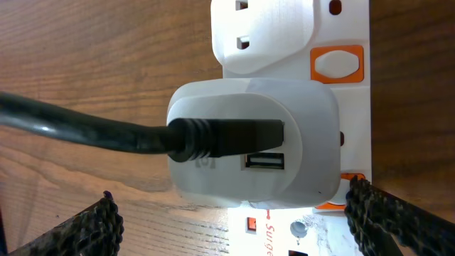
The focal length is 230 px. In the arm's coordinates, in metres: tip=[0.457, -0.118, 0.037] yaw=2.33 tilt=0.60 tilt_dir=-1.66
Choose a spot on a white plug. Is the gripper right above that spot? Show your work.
White plug: at (222, 181)
Spot straight below the gripper: (224, 211)
Error right in the image ≈ 0.004 m
Error up in the image ≈ 0.014 m
Image right, in the arm's axes = (cos(yaw), sin(yaw)) = (cos(2.33), sin(2.33)) = (-0.688, 0.725)
Image up, in the arm's axes = (-sin(yaw), cos(yaw)) = (-0.725, -0.688)
Move = error right · image right + error up · image up = 0.004 · (-0.688, 0.725) + 0.014 · (-0.725, -0.688) = (-0.013, -0.007) m
Goal = tip + move = (0.457, -0.118) + (-0.013, -0.007) = (0.444, -0.125) m
Length of the move = √((-0.013)² + (-0.007)²) = 0.015 m
Lined up (within 0.02 m)? 0.015 < 0.02, so yes
